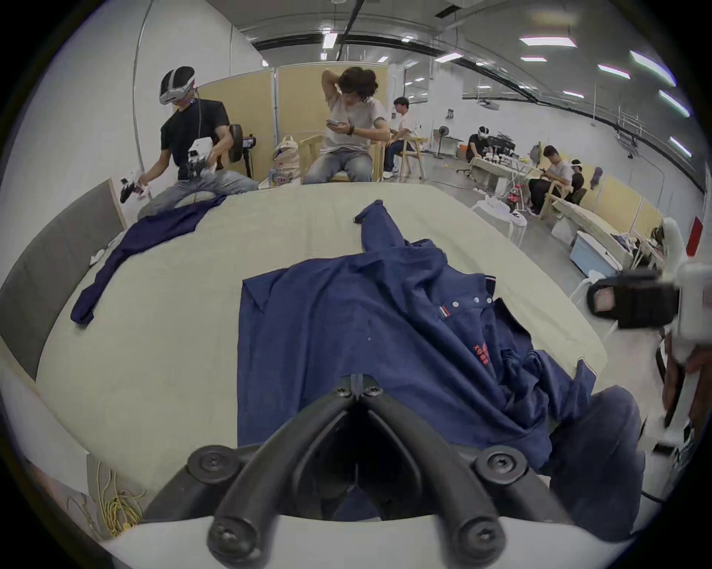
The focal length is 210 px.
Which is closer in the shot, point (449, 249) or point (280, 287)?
point (280, 287)

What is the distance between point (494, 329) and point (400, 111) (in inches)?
137.10

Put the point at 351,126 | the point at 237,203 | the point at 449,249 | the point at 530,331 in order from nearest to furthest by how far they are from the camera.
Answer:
the point at 530,331 → the point at 449,249 → the point at 237,203 → the point at 351,126

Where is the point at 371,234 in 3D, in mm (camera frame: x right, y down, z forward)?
(38, -131, 525)

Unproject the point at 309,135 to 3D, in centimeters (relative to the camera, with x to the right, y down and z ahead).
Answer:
(-42.6, -136.7, 157.1)

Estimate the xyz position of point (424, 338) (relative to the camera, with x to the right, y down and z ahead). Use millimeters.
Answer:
(106, 82, 308)

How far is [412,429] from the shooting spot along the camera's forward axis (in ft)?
0.215

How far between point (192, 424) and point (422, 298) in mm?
407

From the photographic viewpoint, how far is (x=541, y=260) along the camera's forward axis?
152.7cm

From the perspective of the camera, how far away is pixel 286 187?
3.132ft

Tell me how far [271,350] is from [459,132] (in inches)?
339.01

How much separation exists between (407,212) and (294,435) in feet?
2.498

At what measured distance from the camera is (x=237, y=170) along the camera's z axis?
1491 mm

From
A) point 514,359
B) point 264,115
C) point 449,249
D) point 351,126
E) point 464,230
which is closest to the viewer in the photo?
point 514,359

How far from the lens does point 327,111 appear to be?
4.717ft

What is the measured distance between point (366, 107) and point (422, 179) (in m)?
2.334

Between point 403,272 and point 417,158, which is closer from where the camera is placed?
point 403,272

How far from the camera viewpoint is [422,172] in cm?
297.8

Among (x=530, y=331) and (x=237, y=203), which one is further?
(x=237, y=203)

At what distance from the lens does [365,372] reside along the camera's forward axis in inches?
10.70

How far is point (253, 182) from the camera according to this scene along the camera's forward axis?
0.982 metres

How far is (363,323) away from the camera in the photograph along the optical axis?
1.094 ft

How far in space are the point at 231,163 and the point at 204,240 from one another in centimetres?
138.5
